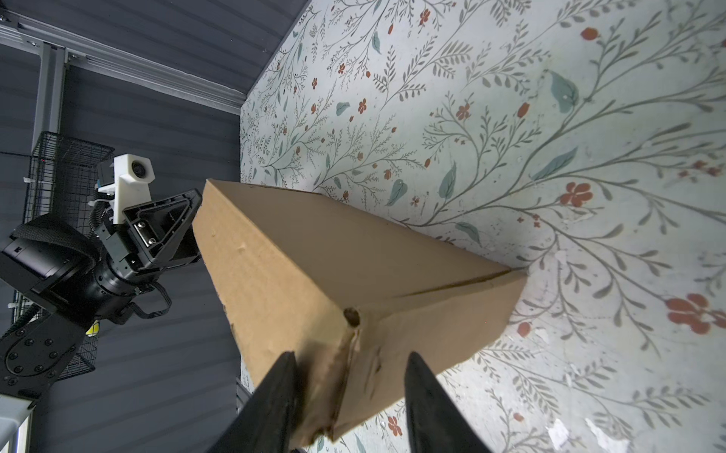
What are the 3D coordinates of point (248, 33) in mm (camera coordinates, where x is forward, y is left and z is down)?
(561, 220, -386)

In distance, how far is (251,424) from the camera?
0.201 feet

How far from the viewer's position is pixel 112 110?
1.938 feet

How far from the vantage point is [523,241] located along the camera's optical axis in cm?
18.8

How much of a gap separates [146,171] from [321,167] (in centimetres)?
23.0

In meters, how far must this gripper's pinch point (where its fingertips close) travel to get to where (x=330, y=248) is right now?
0.06

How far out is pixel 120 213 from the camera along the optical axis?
29.6 centimetres

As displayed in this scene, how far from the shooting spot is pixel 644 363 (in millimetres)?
141

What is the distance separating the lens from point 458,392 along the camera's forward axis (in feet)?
0.72

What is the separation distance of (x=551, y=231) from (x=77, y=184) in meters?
0.79

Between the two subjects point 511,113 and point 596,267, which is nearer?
point 596,267

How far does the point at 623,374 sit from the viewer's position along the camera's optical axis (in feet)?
0.48

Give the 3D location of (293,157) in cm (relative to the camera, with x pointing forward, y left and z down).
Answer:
(47.6, 10.3, -11.0)

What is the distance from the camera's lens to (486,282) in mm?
148

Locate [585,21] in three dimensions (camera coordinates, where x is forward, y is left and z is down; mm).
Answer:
(165, -154, -121)

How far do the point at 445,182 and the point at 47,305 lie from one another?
0.42 metres

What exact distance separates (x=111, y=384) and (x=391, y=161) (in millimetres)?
713

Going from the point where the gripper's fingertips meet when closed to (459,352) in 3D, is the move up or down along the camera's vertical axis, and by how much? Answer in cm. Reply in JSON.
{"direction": "down", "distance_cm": 2.2}

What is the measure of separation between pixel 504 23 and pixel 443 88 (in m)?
0.06

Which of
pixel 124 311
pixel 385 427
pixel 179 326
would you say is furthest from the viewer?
pixel 179 326

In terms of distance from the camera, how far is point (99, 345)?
1.741 ft

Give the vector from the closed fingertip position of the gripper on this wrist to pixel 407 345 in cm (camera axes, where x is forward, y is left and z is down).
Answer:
(1.2, -2.5, -0.1)

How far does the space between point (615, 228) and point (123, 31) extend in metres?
0.83

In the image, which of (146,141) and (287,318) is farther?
(146,141)

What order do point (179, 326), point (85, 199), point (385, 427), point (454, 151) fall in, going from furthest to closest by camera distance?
1. point (179, 326)
2. point (85, 199)
3. point (385, 427)
4. point (454, 151)

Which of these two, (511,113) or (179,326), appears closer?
(511,113)

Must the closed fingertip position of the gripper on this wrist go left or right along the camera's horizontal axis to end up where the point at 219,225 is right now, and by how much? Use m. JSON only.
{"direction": "left", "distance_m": 0.104}
